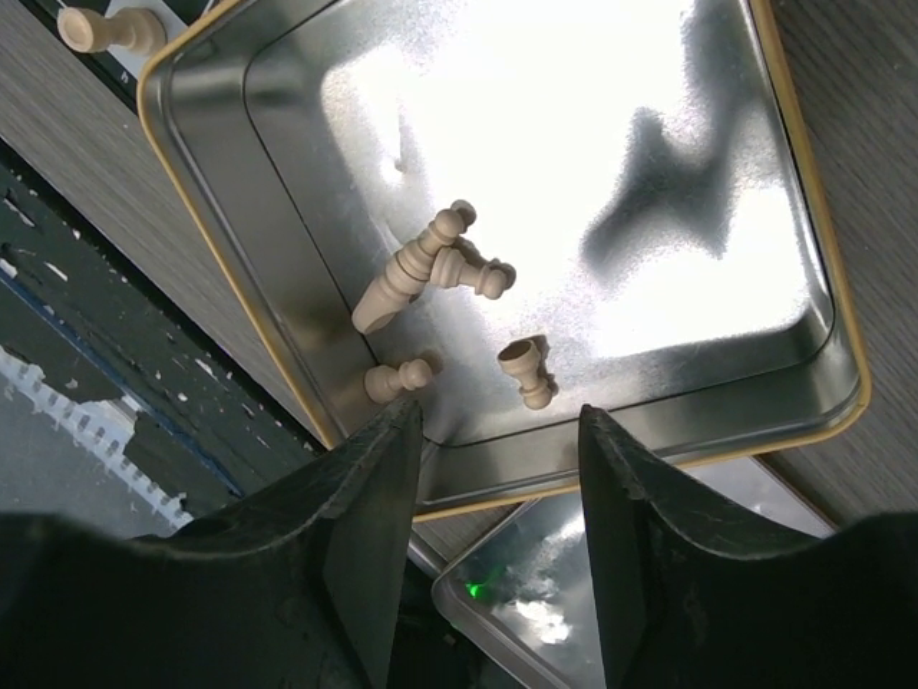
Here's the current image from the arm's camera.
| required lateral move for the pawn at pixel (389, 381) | Left. |
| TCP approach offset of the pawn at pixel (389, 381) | 0.076 m. |
